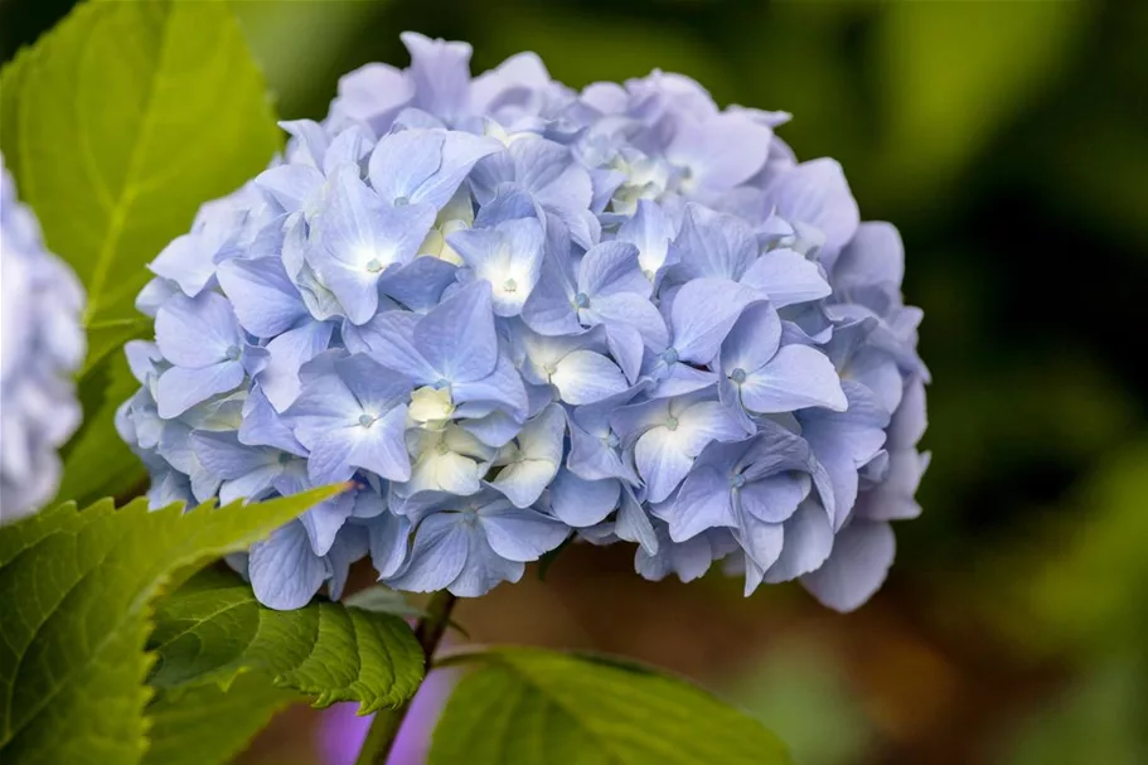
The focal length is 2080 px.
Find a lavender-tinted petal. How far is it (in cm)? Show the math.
Position in the image: (794, 383)
Edges: (740, 387), (839, 378)
Span in pixels = sqrt((839 - 740)^2 + (387 - 378)^2) = 99 px
Real span: about 2.1 cm
Depth = focal length * real span / span in pixels = 2080 * 2.1 / 99 = 44.1 cm
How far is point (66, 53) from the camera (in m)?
0.546
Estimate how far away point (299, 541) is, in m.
0.439
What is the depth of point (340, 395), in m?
0.421
